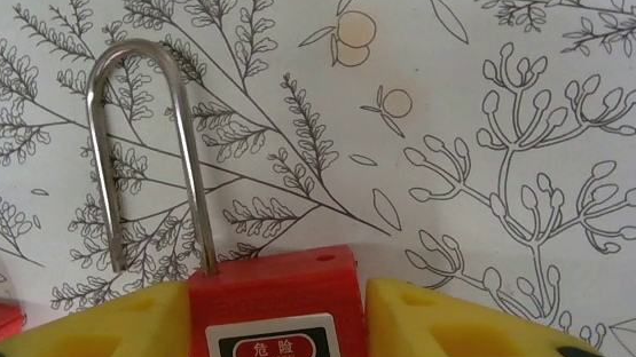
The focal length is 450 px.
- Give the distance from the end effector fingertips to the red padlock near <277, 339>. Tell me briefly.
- From the fingertips, the distance to the red padlock near <277, 339> comes to 0.8 centimeters.
